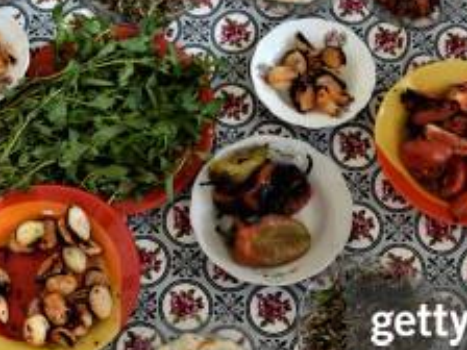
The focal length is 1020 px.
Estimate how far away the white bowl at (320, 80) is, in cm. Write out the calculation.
Endpoints: (249, 73), (376, 73)
Real span ≈ 23.1 cm
Apparent span = 376 − 249 = 127 px
Distance = focal length × real span ÷ apparent span = 1020 × 23.1 ÷ 127 = 185.5 cm
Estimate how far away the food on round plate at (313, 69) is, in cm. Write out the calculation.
Endpoints: (263, 80), (345, 80)
Real span ≈ 14.8 cm
Apparent span = 345 − 263 = 82 px
Distance = focal length × real span ÷ apparent span = 1020 × 14.8 ÷ 82 = 184.1 cm
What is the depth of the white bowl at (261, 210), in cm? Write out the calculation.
Endpoints: (189, 210), (353, 210)
Real span ≈ 27.9 cm
Apparent span = 353 − 189 = 164 px
Distance = focal length × real span ÷ apparent span = 1020 × 27.9 ÷ 164 = 173.5 cm
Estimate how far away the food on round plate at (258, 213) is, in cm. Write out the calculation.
Endpoints: (261, 143), (260, 268)
Real span ≈ 21.0 cm
Apparent span = √((261 − 260)² + (268 − 143)²) = 125 px
Distance = focal length × real span ÷ apparent span = 1020 × 21.0 ÷ 125 = 171.4 cm
